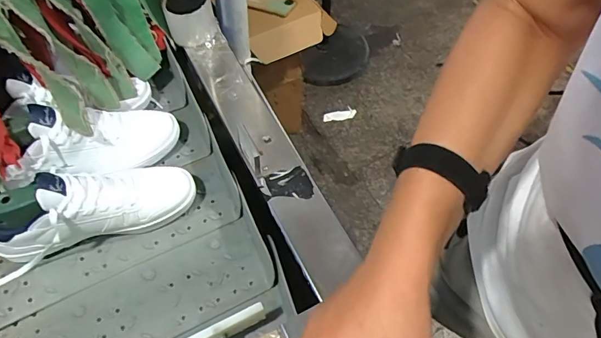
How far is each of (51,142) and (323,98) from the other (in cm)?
126.8

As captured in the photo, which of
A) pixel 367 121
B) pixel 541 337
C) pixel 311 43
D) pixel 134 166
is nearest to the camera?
pixel 541 337

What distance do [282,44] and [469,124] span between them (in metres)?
0.926

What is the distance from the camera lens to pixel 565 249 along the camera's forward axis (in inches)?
13.70

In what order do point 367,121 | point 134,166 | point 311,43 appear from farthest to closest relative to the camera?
1. point 367,121
2. point 311,43
3. point 134,166

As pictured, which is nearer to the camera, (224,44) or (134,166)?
(134,166)

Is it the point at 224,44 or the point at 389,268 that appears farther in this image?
the point at 224,44

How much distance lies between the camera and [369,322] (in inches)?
11.81

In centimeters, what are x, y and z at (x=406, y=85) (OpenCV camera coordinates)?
(43.9, -34.4, 178.6)

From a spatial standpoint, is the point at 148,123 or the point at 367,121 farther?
the point at 367,121

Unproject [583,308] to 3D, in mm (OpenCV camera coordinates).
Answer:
(223, 110, 337)

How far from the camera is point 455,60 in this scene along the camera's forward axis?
355 millimetres

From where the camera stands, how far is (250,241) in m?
0.659

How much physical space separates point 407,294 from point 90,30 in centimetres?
60.9

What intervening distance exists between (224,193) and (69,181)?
0.217 metres

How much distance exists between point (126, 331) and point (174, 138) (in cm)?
29.4

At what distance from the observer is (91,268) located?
0.635 metres

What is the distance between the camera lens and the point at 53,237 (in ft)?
1.895

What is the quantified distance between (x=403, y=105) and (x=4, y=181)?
55.85 inches

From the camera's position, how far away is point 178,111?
0.777 metres

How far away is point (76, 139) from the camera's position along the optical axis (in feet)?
2.074

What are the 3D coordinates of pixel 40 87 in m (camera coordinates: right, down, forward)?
(-0.379, -0.119, 0.650)

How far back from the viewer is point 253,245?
0.657m
